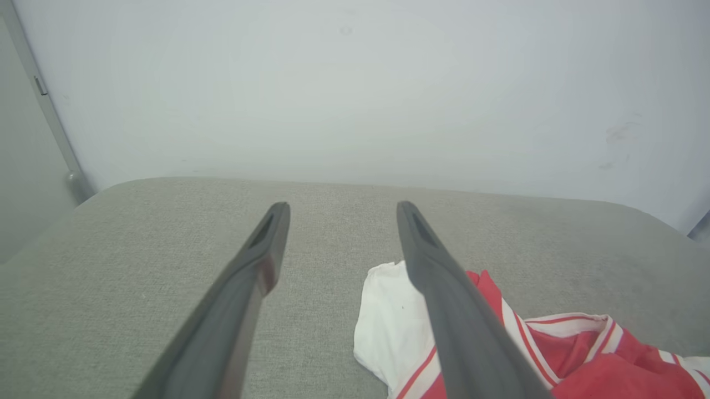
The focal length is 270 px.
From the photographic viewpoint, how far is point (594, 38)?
0.554 meters

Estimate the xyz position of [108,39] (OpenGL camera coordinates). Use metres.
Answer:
(-0.493, 0.309, -0.525)

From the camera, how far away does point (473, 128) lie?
0.646 m

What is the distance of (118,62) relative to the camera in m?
0.548

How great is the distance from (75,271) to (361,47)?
0.570 metres

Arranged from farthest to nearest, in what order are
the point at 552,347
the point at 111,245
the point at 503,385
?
the point at 111,245 → the point at 552,347 → the point at 503,385

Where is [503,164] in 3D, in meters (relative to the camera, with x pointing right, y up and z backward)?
(0.398, 0.068, -0.700)

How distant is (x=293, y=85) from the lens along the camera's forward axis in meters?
0.585

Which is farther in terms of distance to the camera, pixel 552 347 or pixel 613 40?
pixel 613 40

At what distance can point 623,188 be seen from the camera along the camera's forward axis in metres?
0.751

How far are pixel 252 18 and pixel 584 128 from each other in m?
0.812

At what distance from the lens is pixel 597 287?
0.326 meters

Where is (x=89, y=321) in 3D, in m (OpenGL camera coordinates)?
(-0.244, -0.122, -0.239)

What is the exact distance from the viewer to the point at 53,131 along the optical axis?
594 mm

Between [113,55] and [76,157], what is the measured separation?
30.4 cm

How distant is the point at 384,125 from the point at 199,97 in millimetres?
417

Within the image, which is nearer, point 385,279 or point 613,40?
point 385,279

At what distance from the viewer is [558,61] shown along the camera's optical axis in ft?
1.892

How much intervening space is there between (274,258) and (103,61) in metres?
0.742

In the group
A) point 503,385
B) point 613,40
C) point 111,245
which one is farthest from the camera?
point 613,40

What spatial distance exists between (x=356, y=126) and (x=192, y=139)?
39.2 centimetres

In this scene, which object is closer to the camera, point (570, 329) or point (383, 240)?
point (570, 329)

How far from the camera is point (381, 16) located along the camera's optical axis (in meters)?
0.525
